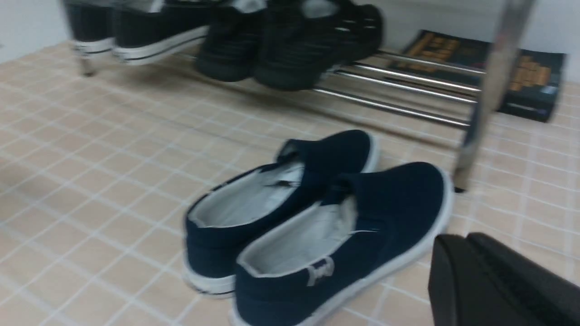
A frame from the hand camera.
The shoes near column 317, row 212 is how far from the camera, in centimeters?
37.4 cm from the camera.
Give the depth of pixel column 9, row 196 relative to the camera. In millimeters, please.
Around 471 mm.
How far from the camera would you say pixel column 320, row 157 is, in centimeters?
40.4 cm or so.
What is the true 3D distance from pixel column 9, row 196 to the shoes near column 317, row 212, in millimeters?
Roughly 360 mm in a straight line.
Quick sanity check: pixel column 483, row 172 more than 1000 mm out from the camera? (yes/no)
no
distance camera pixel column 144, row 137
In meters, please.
0.578 m.
